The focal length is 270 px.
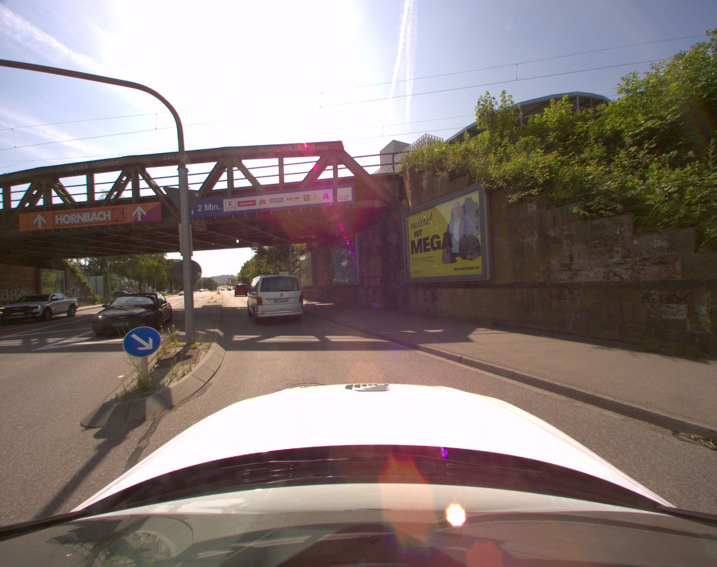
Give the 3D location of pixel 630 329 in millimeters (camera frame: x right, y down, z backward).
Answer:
(5162, 897, -5191)

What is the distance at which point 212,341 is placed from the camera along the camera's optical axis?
6578 mm

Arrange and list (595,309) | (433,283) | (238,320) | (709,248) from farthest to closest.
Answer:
(238,320) > (433,283) > (595,309) > (709,248)

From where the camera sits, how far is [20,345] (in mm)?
8096

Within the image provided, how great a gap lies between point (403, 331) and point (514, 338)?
271 centimetres

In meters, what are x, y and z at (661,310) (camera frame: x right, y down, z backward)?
(5.35, 0.51, -4.82)

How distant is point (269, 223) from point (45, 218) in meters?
12.3

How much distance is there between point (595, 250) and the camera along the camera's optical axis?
5.71 m

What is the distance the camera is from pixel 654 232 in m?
4.91

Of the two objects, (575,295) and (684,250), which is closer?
(684,250)

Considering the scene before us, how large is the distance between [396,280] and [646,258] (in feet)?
26.7

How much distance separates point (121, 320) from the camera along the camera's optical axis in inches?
350

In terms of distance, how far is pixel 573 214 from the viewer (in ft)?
19.6

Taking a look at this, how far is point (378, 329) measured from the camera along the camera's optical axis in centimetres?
795

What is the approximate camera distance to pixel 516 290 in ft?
23.7

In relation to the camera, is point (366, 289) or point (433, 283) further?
point (366, 289)

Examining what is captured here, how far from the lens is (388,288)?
41.5ft

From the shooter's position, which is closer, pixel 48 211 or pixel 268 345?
pixel 268 345

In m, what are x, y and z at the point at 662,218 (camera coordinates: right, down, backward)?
(5.58, -1.17, -5.01)

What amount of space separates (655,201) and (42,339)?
1711 centimetres

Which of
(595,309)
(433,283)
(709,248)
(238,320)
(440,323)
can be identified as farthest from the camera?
(238,320)

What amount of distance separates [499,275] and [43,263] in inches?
1595

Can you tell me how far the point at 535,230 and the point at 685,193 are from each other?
2.75 metres
